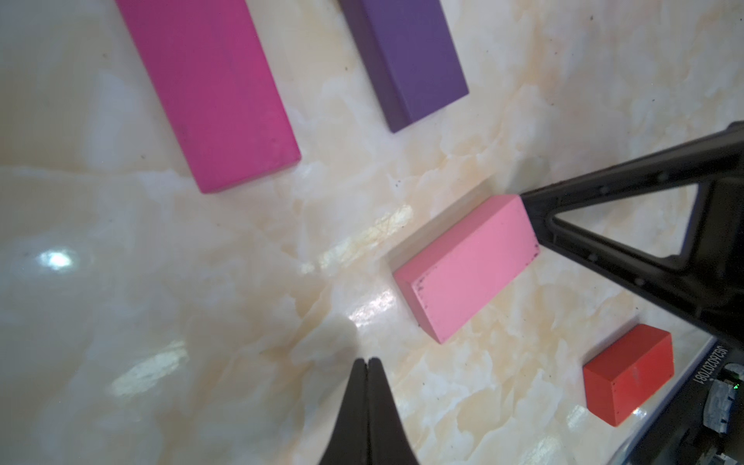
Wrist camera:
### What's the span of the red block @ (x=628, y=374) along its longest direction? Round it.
0.07 m

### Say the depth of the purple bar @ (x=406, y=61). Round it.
0.09 m

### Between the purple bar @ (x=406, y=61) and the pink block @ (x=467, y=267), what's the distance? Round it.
0.07 m

